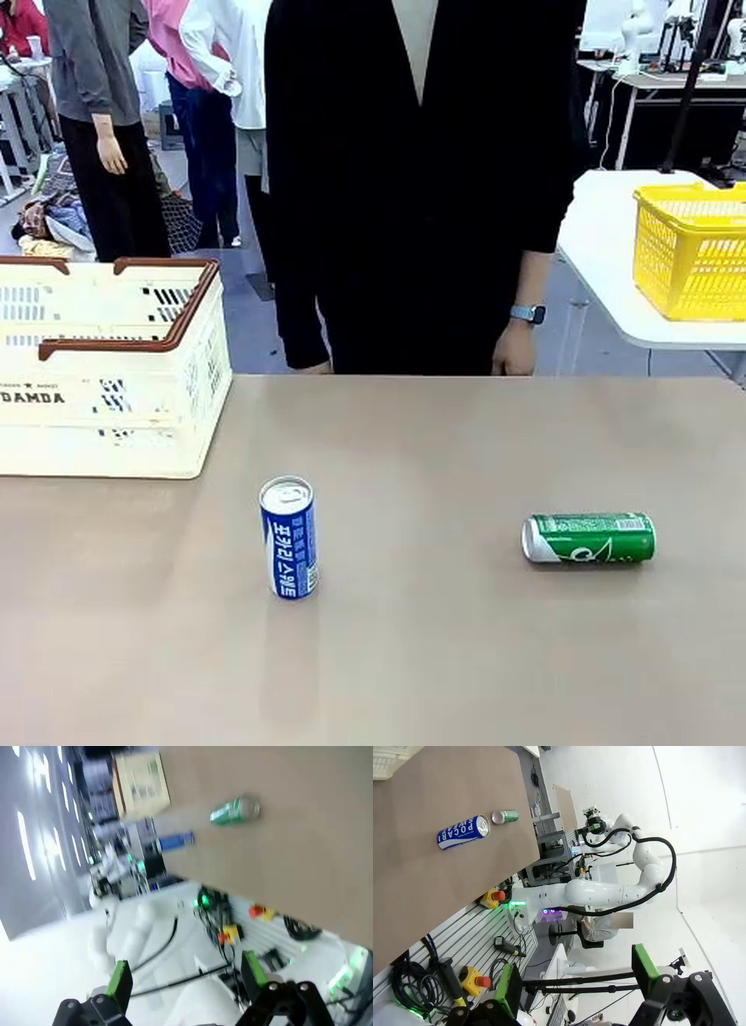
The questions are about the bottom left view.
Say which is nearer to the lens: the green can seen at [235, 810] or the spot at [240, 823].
Looks like the green can seen at [235, 810].

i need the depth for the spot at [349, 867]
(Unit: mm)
Depth: 246 mm.

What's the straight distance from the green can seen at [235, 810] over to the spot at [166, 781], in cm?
Around 56.9 cm, point to point.

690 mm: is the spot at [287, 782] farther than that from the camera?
No.

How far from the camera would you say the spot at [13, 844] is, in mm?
About 2114 mm from the camera.

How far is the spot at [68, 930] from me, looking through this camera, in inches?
67.5 in from the camera.

